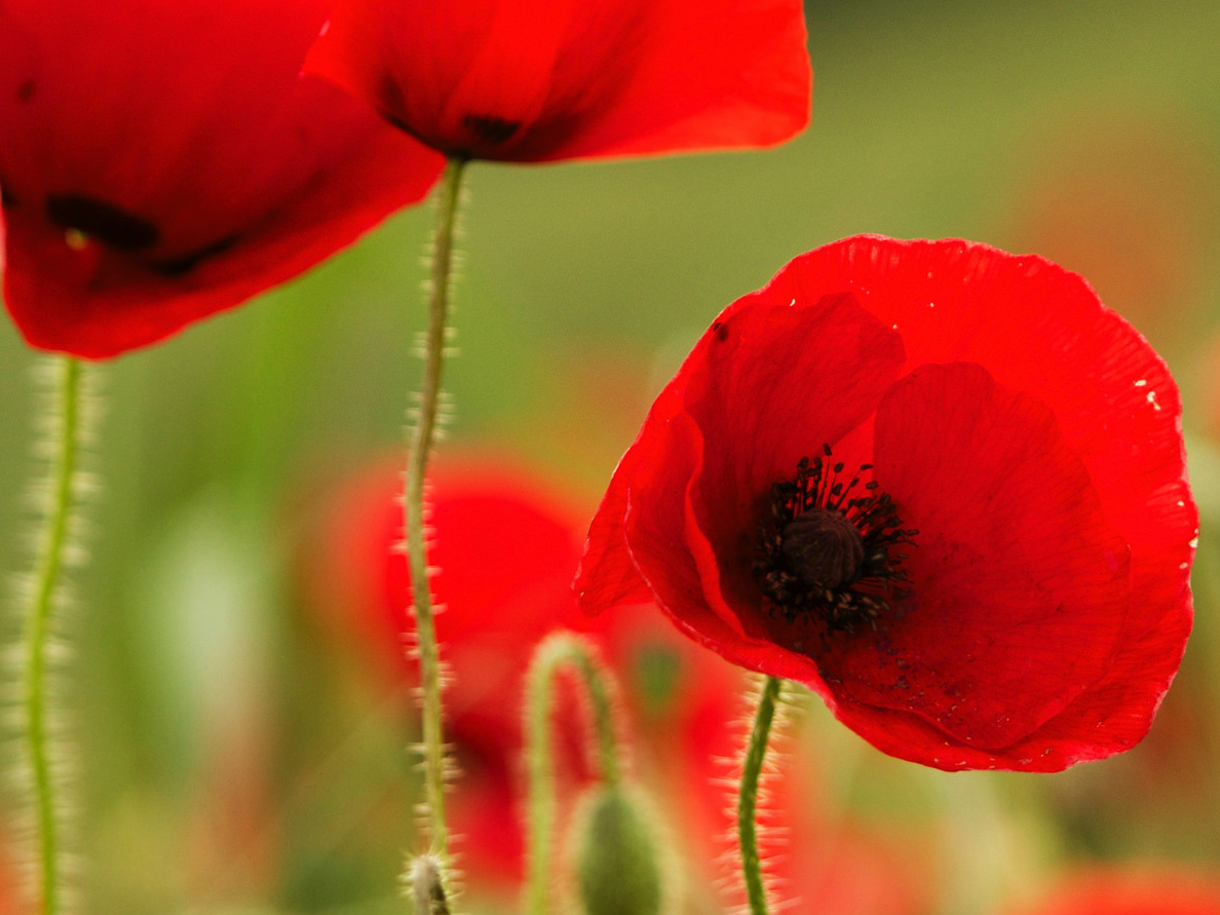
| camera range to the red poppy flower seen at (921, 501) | 0.278 metres |
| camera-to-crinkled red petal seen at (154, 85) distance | 0.310 metres |
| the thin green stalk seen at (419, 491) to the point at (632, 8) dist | 0.061 metres |
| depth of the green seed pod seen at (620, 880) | 0.305 metres |
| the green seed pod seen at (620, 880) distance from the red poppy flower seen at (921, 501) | 0.061 metres |
